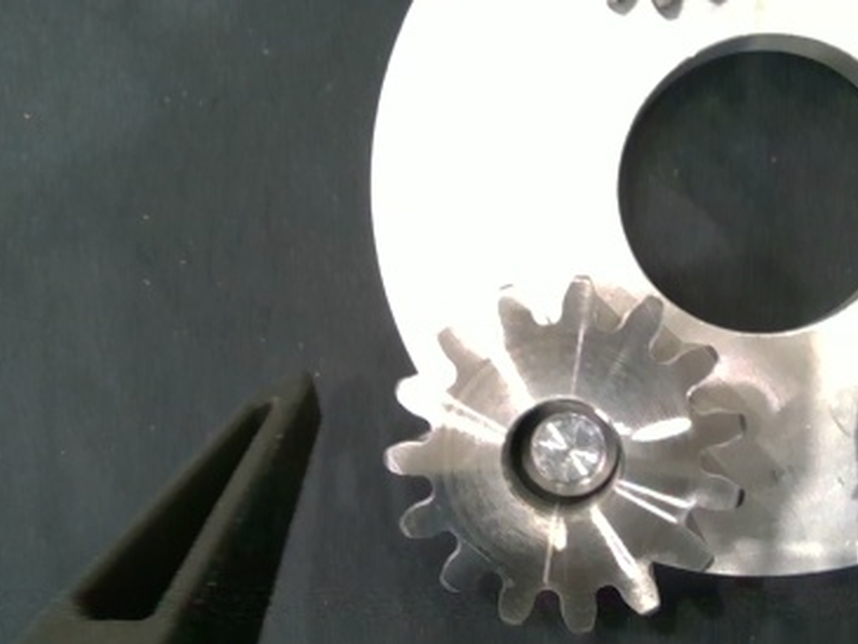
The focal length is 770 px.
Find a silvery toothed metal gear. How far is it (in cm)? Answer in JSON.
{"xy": [560, 459], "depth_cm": 10.6}
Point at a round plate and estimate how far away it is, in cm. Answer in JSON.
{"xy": [523, 81], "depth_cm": 13.2}
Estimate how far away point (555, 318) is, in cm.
10.4
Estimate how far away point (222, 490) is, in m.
0.098
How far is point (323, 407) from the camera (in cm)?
14.8
